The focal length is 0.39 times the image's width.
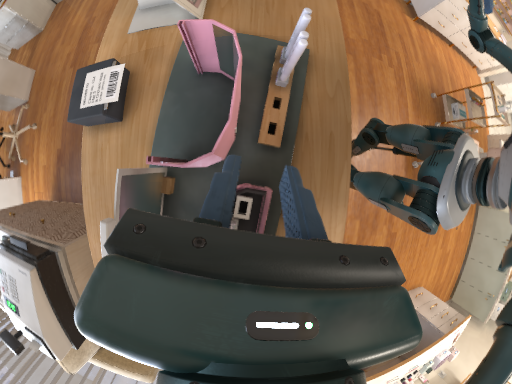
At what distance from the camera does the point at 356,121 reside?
1.250m

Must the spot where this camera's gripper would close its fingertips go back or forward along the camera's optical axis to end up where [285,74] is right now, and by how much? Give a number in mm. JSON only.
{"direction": "forward", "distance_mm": 134}

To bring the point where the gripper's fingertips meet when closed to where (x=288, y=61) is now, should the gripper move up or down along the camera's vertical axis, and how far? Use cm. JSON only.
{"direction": "up", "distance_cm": 17.7}

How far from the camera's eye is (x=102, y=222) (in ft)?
0.595

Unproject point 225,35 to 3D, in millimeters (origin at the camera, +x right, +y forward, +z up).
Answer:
(-39, 199, 200)

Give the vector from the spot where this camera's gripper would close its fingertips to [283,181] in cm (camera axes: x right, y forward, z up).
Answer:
(1.6, -0.6, -0.8)

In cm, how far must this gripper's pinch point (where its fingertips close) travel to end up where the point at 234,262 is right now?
10.3

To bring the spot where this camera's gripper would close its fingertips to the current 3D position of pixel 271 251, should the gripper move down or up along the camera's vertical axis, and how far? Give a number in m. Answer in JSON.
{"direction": "down", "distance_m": 0.035}

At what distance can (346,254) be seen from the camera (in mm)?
67

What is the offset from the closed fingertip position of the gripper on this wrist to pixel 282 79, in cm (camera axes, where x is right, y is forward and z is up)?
(4.2, 15.5, 18.0)

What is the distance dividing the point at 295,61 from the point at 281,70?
0.079m

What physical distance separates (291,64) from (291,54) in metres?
0.017

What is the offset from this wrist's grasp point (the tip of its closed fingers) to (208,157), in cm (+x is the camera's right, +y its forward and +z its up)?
(-5.6, 6.0, 2.2)

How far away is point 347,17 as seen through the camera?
1.125m

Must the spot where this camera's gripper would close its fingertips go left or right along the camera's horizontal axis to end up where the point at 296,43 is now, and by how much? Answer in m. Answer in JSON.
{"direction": "right", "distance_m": 0.051}

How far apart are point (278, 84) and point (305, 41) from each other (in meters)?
0.135

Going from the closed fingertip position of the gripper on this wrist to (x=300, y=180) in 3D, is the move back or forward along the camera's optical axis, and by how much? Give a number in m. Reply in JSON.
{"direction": "back", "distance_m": 0.019}

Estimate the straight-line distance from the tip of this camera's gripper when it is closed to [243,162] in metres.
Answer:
0.216

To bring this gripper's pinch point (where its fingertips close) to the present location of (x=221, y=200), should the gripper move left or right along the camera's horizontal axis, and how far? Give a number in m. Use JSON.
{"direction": "left", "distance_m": 0.021}

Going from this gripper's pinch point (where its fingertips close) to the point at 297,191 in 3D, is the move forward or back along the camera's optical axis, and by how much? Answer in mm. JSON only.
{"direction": "back", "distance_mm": 32}
